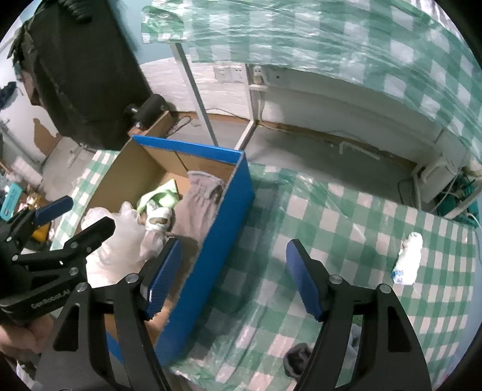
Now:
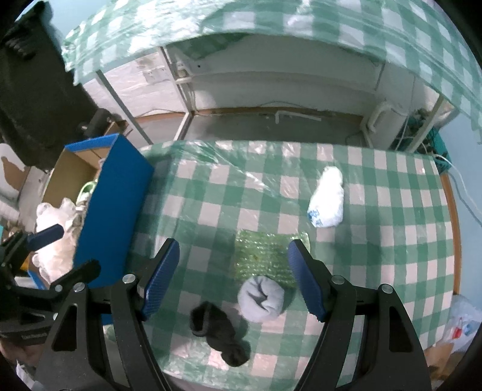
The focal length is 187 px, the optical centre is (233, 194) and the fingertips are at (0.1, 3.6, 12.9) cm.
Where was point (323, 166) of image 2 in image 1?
[410, 230]
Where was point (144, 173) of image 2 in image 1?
[248, 199]
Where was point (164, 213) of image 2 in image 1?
[273, 256]
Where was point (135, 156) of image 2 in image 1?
[248, 181]
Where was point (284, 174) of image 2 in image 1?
[381, 231]
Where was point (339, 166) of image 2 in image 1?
[420, 232]
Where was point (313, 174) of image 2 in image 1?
[400, 235]
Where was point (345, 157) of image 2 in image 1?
[422, 223]
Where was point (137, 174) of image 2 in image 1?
[244, 202]
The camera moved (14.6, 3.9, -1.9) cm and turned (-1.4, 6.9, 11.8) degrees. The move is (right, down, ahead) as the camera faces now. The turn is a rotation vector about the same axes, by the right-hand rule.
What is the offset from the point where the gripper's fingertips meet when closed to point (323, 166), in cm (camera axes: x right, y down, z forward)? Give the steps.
Match in image 1: (410, 230)
Lens distortion: too large to triangulate
Depth: about 27.7 cm
Right of the camera: about 14.8 cm
Down from the camera: about -4.6 cm
Offset = (right, down, depth) - fingertips = (14.8, -4.6, 27.7) - (0.1, 3.6, 12.9) = (14.7, -8.2, 14.8) cm
Would closing now pinch that exact spot? no
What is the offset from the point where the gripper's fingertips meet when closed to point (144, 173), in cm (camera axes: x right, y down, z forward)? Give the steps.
Match in image 1: (248, 199)
Lens distortion: too large to triangulate
Depth: about 30.4 cm
Right of the camera: about -15.8 cm
Down from the camera: about -3.9 cm
Offset = (right, down, depth) - fingertips = (-15.8, -3.9, 30.4) - (0.1, 3.6, 12.9) = (-15.9, -7.5, 17.5) cm
Would closing now pinch that exact spot? no
